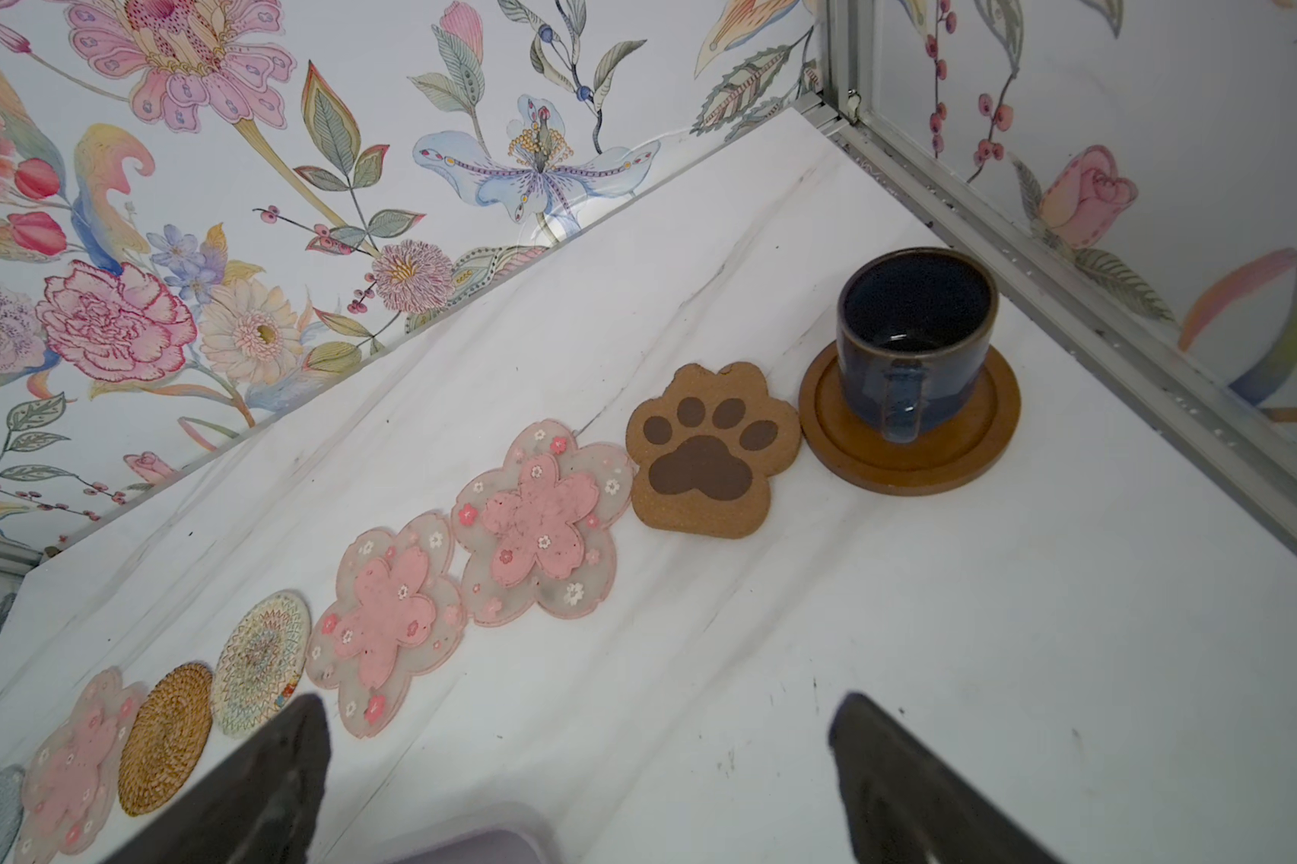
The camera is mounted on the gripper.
Query: What would you say the width of the paw coaster @ (x=712, y=439) is in centimetres?
Result: To fit around the paw coaster @ (x=712, y=439), the fingers should spread 11.1 cm.
Query: The small navy mug length in centimetres?
Result: At full length, the small navy mug measures close to 8.9 cm.
Query: How much is the distance from the small navy mug @ (x=920, y=302) to the paw coaster @ (x=712, y=439) in centimetres?
Result: From the small navy mug @ (x=920, y=302) to the paw coaster @ (x=712, y=439) it is 13.5 cm.
Query: Which is further into the scene, the paw coaster @ (x=712, y=439) or the brown disc coaster @ (x=175, y=717)?
Result: Seen from the camera, of the paw coaster @ (x=712, y=439) and the brown disc coaster @ (x=175, y=717) the further one is the brown disc coaster.
Query: In this picture, how far from the camera is the small navy mug in centimetres?
Result: The distance from the camera to the small navy mug is 26.7 cm.
